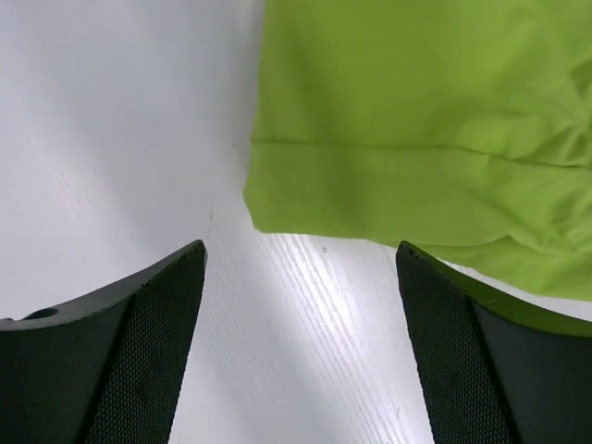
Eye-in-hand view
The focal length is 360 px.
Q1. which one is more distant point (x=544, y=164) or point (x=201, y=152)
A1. point (x=201, y=152)

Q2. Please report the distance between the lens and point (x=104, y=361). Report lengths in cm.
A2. ~7.3 cm

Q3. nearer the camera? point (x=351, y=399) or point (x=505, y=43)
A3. point (x=505, y=43)

